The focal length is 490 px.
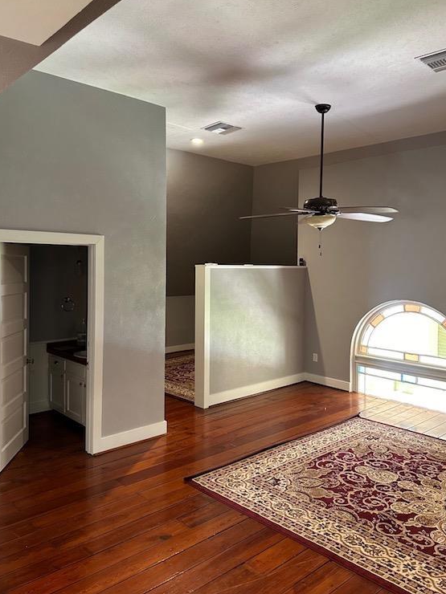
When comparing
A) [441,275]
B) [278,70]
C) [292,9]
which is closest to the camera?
[292,9]

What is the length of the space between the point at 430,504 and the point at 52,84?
4407 millimetres

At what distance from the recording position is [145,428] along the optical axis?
480 cm

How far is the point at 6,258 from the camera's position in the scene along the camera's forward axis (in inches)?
157

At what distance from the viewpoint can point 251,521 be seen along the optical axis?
134 inches

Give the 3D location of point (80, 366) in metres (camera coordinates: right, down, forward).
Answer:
(-1.45, 0.70, 4.96)

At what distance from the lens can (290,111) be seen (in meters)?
4.91

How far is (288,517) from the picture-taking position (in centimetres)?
342

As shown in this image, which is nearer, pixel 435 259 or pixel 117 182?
pixel 117 182

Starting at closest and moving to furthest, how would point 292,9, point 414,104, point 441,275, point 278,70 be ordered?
point 292,9 < point 278,70 < point 414,104 < point 441,275

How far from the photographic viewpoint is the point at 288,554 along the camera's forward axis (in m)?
3.02

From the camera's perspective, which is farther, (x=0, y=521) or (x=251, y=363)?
(x=251, y=363)

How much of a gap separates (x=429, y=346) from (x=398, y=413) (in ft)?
3.16

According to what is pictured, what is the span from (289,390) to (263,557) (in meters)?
3.83

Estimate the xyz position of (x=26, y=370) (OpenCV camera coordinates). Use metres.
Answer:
(-1.88, 0.70, 4.65)

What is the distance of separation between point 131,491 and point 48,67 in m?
3.37

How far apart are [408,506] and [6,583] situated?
270 cm

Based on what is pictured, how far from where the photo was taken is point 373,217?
4955 mm

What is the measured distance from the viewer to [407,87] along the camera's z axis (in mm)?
4195

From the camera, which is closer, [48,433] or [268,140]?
[48,433]

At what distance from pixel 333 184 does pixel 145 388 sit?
3846 millimetres

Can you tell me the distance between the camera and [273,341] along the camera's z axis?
22.2 feet

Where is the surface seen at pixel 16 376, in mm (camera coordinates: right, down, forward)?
(-1841, 711, 4350)
